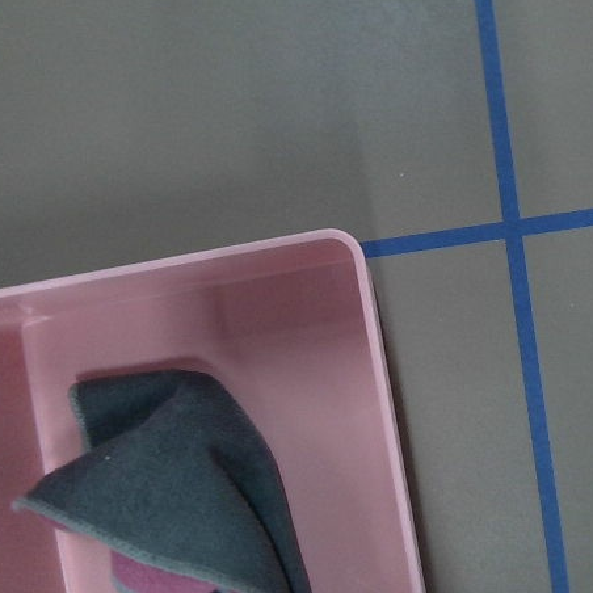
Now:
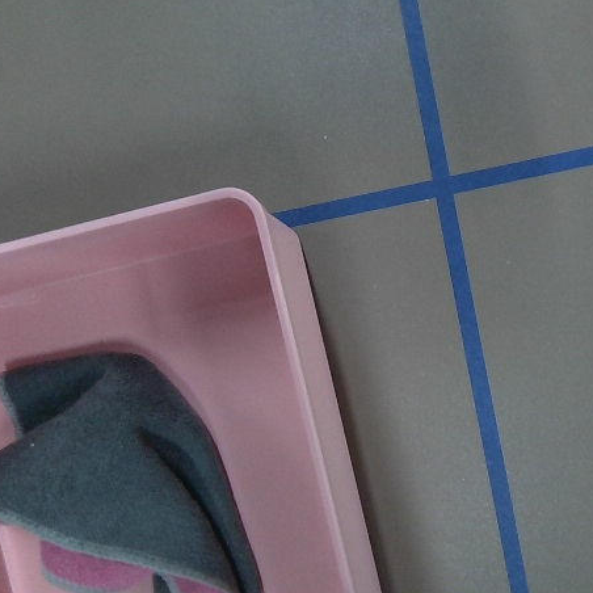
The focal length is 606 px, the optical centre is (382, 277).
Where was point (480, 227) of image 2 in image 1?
[546, 270]
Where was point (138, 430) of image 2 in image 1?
[210, 449]
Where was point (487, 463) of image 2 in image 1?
[541, 499]
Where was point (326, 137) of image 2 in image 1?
[401, 175]
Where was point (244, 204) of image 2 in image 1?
[345, 244]
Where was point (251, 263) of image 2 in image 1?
[322, 291]
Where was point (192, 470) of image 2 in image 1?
[256, 490]
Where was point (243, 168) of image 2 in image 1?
[319, 200]
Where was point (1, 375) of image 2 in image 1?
[74, 387]
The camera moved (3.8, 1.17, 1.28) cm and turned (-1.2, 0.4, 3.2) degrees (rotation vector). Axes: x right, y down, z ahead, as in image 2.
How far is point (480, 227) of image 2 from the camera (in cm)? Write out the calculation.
Same point in image 1: (546, 270)
Lens distortion: small
With the camera's turn undone = (546, 270) rotated by (1.2, -0.4, -3.2) degrees = (541, 248)
Disparity in x = 541 − 480 = 61 px
Pixels from centre = 541 − 382 = 159 px
Depth = (focal length × move right − pixels from centre × move ahead) ÷ disparity = (606 × 3.8 − 159 × 1.28) ÷ 61 = (2302.8 − 203.52) ÷ 61 = 2099.28 ÷ 61 = 34.4 cm
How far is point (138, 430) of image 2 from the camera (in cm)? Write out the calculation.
Same point in image 1: (210, 449)
Lens distortion: small
With the camera's turn undone = (210, 449) rotated by (1.2, -0.4, -3.2) degrees = (216, 445)
Disparity in x = 216 − 138 = 78 px
Pixels from centre = 216 − 382 = -166 px
Depth = (focal length × move right − pixels from centre × move ahead) ÷ disparity = (606 × 3.8 − (-166) × 1.28) ÷ 78 = (2302.8 − (-212.48)) ÷ 78 = 2515.28 ÷ 78 = 32.2 cm
